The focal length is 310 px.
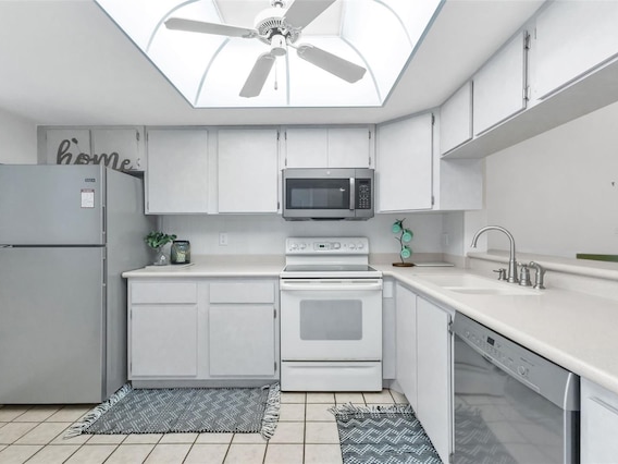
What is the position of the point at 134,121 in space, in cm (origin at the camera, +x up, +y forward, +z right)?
(92, 253, -146)

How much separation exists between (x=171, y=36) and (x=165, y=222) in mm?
1631

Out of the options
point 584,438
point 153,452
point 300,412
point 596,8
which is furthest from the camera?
point 300,412

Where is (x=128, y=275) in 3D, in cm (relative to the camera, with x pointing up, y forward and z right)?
(-33, 229, -137)

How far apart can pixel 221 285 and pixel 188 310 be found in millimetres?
312

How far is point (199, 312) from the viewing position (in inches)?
91.7

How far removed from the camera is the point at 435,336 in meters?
1.55

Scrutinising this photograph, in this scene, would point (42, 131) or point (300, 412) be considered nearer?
point (300, 412)

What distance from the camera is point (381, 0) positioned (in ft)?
5.31

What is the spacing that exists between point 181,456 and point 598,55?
2507 mm

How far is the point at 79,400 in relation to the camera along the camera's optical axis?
81.5 inches

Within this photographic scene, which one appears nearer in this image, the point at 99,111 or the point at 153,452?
the point at 153,452

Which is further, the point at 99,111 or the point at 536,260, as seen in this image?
the point at 99,111

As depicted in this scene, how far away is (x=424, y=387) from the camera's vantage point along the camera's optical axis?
1700mm

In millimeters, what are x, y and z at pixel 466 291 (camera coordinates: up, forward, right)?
(-347, 1791, 916)

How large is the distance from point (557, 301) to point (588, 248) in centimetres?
247

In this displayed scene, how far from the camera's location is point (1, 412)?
2.05 m

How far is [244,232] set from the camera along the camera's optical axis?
2913 mm

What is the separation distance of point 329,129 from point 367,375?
78.4 inches

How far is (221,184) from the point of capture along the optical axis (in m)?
2.62

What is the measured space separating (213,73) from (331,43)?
842 mm

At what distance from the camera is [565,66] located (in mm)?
1142

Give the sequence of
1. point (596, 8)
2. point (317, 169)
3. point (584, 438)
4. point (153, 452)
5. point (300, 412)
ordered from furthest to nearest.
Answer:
point (317, 169) > point (300, 412) > point (153, 452) > point (596, 8) > point (584, 438)
